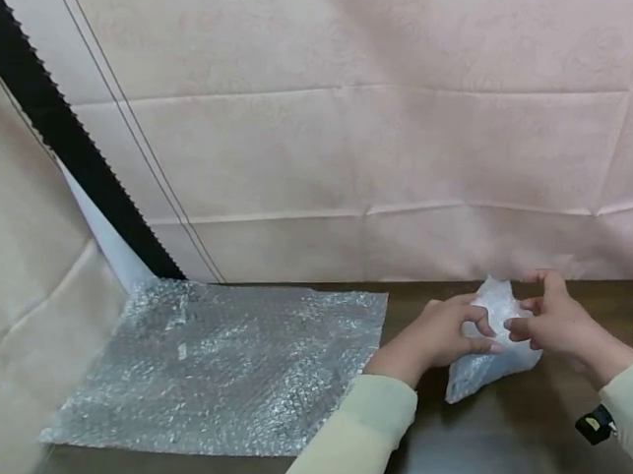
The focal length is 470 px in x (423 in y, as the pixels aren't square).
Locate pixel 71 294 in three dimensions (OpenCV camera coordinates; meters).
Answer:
(-0.318, 0.089, 0.705)

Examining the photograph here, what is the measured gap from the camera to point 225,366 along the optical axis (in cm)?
69.1

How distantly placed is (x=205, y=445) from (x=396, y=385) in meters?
0.282

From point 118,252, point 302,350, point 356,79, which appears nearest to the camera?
point 356,79

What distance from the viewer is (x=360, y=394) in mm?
457

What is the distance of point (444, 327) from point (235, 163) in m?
0.358

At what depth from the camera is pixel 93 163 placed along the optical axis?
66.6 cm

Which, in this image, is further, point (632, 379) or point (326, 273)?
point (326, 273)

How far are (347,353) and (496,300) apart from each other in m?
0.230

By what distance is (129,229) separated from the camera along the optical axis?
74.8cm

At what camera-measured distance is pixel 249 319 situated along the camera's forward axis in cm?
75.4

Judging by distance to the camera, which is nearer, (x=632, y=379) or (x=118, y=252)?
(x=632, y=379)

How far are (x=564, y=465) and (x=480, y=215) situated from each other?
1.311ft

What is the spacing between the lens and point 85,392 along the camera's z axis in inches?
27.06

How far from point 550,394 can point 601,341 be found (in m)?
0.221

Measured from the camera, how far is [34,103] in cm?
61.0

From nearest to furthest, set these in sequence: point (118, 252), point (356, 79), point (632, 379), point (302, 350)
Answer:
point (632, 379) < point (356, 79) < point (302, 350) < point (118, 252)

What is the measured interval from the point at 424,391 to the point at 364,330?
14.4 cm

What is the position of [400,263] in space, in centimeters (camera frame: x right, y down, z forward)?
(13.8, 4.7, 76.0)

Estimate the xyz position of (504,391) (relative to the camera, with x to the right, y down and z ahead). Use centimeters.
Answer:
(25.2, 23.2, 58.1)

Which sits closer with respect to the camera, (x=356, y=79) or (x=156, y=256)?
(x=356, y=79)

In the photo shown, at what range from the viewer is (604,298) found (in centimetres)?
72.4

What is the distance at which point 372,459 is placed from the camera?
0.411 metres
